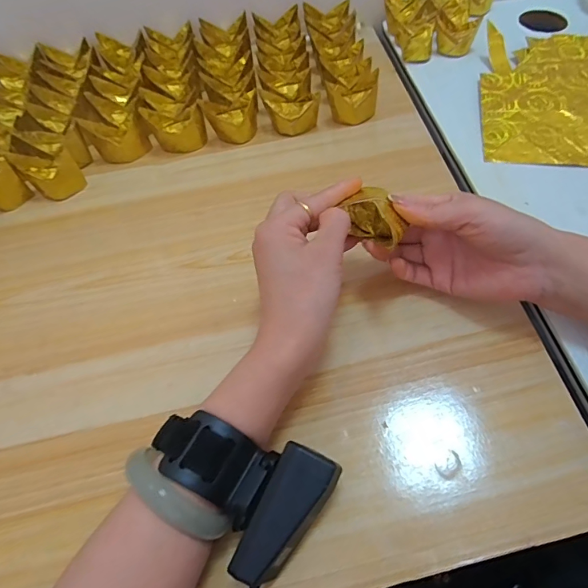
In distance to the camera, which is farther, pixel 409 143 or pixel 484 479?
pixel 409 143

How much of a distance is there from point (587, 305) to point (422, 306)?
0.110m

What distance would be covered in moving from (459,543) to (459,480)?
33 millimetres

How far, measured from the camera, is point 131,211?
0.427 meters

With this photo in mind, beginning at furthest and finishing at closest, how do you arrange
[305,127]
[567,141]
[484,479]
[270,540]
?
1. [305,127]
2. [567,141]
3. [484,479]
4. [270,540]

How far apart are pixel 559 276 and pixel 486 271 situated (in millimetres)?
45

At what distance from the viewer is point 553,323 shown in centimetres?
28.9

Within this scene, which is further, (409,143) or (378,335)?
(409,143)

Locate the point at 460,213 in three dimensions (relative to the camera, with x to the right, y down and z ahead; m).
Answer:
(0.109, -0.052, 0.268)

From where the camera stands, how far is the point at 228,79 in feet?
1.631

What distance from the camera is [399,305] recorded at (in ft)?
1.061

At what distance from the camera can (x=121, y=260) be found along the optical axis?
393 millimetres

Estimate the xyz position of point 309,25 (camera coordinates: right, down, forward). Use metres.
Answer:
(0.020, -0.317, 0.503)

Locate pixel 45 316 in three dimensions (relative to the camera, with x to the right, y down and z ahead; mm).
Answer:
(-196, 18, 373)

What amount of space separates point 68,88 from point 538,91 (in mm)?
513

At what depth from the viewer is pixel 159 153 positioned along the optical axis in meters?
0.468

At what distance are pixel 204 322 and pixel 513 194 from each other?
0.284 metres

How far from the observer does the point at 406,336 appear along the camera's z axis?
0.311 m

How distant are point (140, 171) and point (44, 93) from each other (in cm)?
15.1

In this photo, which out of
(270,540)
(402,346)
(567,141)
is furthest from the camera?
(567,141)

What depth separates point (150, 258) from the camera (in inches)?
15.26

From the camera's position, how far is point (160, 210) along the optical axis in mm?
420

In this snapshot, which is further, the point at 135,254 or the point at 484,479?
the point at 135,254
